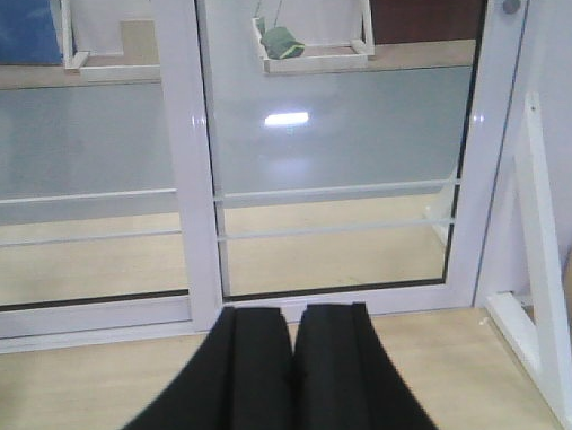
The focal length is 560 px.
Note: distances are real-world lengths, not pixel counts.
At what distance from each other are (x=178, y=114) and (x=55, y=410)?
656 millimetres

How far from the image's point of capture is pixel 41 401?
120.0 cm

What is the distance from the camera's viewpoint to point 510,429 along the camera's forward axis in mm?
1108

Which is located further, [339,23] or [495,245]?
[495,245]

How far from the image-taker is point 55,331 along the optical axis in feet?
4.418

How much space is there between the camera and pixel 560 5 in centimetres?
108.6

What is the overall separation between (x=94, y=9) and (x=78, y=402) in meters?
0.785

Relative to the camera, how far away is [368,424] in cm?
8.2

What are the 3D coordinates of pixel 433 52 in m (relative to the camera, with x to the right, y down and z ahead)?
(0.294, -0.323, 1.112)

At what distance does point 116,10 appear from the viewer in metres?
1.012

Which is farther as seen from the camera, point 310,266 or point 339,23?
point 310,266

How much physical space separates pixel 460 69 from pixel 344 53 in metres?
0.245

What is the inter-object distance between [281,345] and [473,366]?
4.140ft

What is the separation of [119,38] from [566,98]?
2.980 feet

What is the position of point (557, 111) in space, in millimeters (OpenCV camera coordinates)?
(573, -219, 1184)

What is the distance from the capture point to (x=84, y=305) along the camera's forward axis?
132.8 cm

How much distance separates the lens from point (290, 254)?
132.4cm

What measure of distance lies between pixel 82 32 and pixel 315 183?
545 millimetres

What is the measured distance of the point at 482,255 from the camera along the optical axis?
4.424ft

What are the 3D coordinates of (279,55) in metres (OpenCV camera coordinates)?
(-0.012, -0.307, 1.080)
